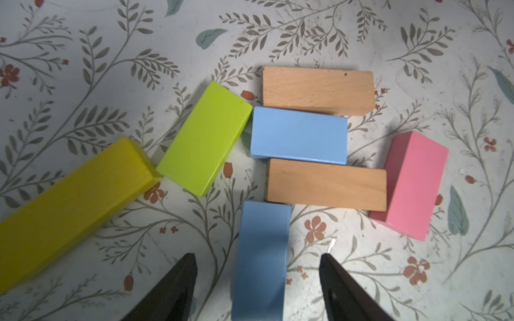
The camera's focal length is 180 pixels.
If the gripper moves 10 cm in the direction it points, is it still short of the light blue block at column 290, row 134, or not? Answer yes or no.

no

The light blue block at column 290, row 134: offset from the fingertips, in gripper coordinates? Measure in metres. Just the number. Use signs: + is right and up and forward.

(+0.021, +0.051, +0.044)

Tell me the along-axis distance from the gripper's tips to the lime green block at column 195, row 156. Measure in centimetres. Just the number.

3.2

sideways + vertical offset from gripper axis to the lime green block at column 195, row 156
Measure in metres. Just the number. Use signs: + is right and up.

(-0.035, +0.042)

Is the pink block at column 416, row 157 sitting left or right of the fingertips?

right

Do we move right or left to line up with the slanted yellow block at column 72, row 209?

left

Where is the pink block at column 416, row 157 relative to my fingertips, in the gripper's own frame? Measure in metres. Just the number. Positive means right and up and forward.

(+0.104, +0.036, +0.043)

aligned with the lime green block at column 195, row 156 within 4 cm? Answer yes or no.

no

